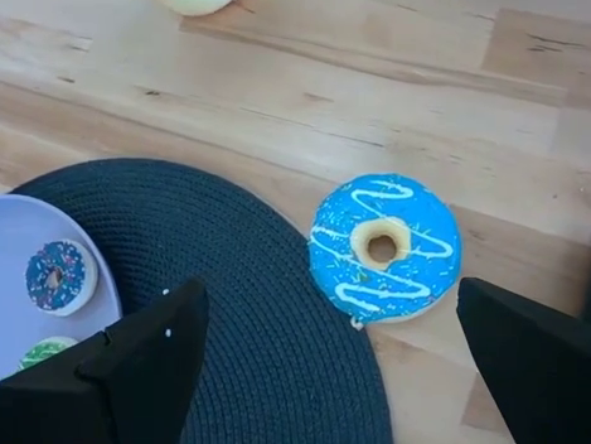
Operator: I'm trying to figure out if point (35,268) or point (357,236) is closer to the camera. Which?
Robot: point (357,236)
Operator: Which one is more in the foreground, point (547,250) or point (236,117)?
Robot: point (547,250)
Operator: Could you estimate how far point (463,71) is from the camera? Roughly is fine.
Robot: ~26cm
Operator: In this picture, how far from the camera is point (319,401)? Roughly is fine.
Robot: ~24cm
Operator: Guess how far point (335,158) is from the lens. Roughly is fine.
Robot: ~26cm
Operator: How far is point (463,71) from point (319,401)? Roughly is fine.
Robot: ~22cm
